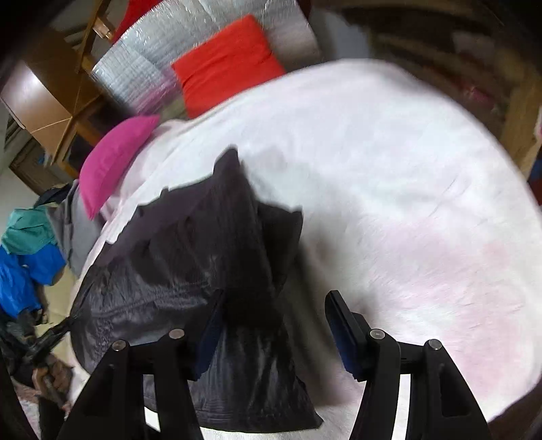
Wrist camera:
(1) Next, the distance between the spot at pixel (x=168, y=120) and the red cloth cushion at pixel (x=227, y=61). Answer in a sentence.
Solution: A straight line from the spot at pixel (x=168, y=120) to the red cloth cushion at pixel (x=227, y=61) would be 0.505 m long.
(2) Judging from the image, how far is the spot at pixel (x=193, y=122) from the spot at pixel (x=270, y=169)? Answer in a sentence.
Solution: The actual distance between the spot at pixel (x=193, y=122) and the spot at pixel (x=270, y=169) is close to 0.461 m.
(3) The red cloth cushion at pixel (x=227, y=61) — depth? Answer in a sentence.
Solution: The red cloth cushion at pixel (x=227, y=61) sits 0.532 m from the camera.
(4) Along the viewing direction, how far away is the spot at pixel (x=174, y=311)? Answer in a sentence.
Solution: Along the camera's viewing axis, the spot at pixel (x=174, y=311) is 0.167 m out.
(5) For this image, determine the depth of the spot at pixel (x=177, y=86). Answer in a sentence.
Solution: The camera's distance to the spot at pixel (x=177, y=86) comes out to 0.705 m.
